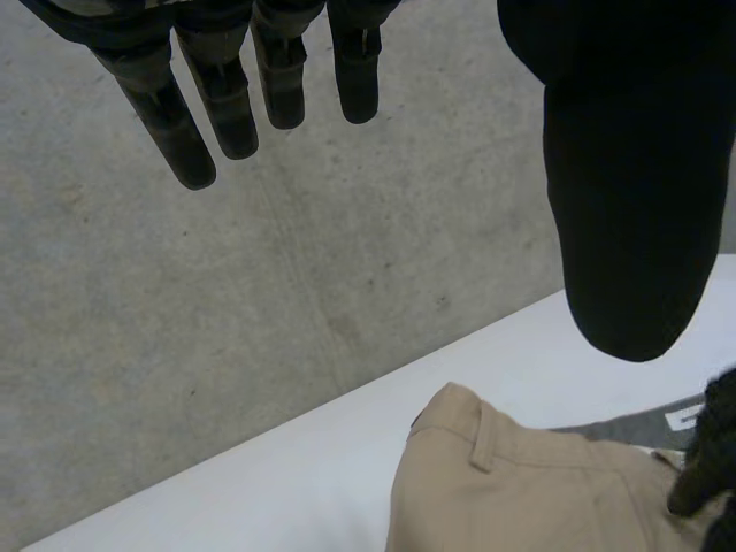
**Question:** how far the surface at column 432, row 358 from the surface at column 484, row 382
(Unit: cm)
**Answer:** 14.4 centimeters

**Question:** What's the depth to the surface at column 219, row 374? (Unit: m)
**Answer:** 0.655 meters

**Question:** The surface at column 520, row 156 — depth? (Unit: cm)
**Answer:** 81.3 centimeters

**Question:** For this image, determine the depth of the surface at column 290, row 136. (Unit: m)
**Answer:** 0.674 meters

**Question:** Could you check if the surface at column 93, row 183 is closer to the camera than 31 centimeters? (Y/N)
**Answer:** N

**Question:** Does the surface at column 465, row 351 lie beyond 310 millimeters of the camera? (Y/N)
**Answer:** Y

